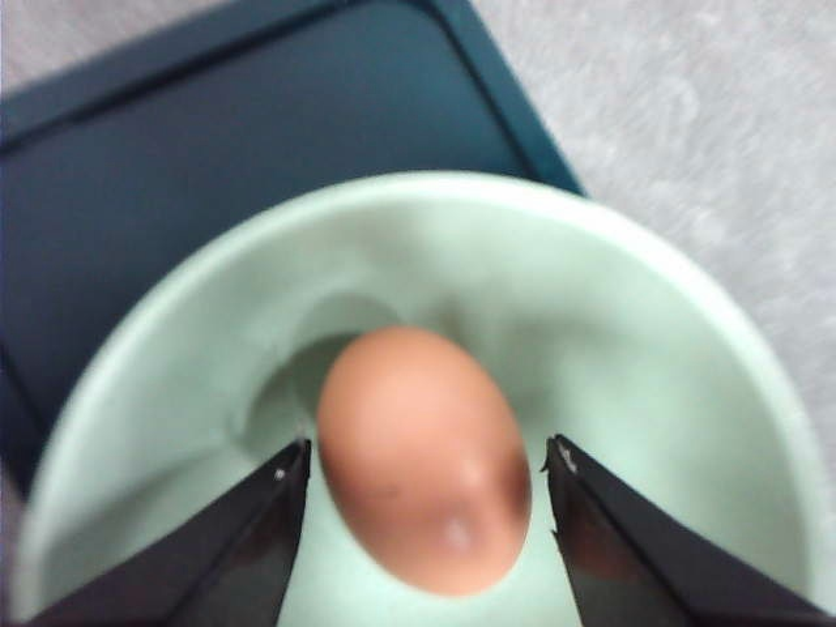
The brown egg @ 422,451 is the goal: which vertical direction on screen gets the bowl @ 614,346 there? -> Down
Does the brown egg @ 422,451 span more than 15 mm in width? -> Yep
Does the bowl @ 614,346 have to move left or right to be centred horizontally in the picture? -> Left
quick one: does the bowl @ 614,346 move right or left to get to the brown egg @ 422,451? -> Left
